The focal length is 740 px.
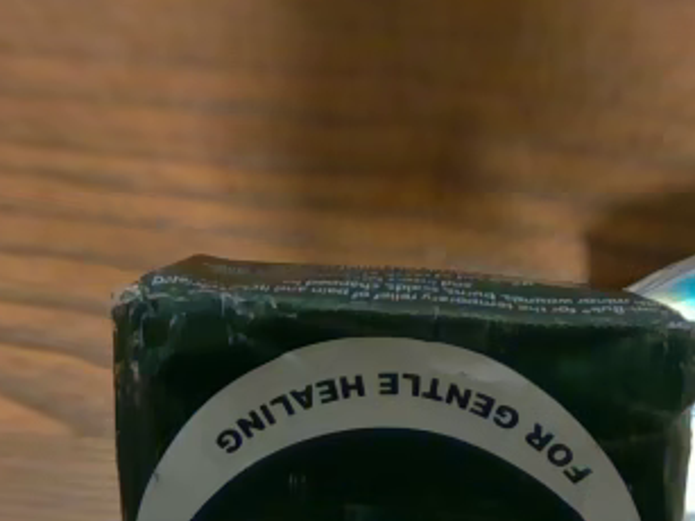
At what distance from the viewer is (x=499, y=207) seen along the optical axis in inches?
7.20

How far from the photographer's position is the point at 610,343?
0.242ft

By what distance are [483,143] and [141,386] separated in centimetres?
12.5

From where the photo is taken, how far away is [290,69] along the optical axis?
187 millimetres

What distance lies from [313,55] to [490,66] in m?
0.043

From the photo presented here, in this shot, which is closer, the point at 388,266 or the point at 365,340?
the point at 365,340

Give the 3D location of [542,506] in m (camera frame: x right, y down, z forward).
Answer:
(0.020, 0.025, 0.074)

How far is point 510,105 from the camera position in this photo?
18.2 cm

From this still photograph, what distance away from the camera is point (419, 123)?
18.4cm

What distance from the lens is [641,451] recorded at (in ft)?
0.242

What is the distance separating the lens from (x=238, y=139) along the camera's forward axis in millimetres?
188

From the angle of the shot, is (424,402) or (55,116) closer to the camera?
(424,402)

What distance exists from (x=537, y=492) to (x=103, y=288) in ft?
0.478

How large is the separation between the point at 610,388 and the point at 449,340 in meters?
0.017

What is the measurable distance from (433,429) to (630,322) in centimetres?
2.3

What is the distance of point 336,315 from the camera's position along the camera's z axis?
7.6 cm

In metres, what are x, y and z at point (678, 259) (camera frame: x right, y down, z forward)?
(0.082, 0.000, 0.179)

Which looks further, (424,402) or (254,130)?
(254,130)

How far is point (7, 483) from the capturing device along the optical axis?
0.647 feet

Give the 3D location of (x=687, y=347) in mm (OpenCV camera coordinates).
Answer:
(36, 9, 75)

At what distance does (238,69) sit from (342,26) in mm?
28
